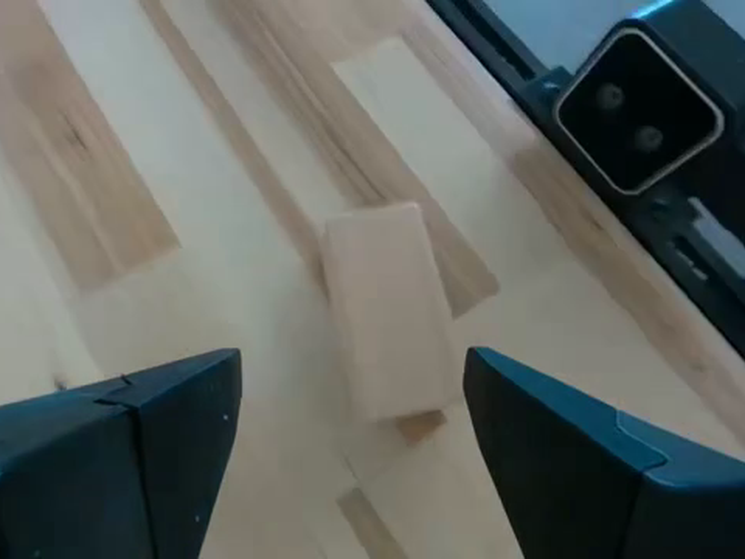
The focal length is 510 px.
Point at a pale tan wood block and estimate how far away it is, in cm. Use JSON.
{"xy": [388, 334], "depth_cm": 14.2}
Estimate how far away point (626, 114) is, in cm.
16.3
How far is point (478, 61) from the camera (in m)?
0.204
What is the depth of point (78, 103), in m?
0.194
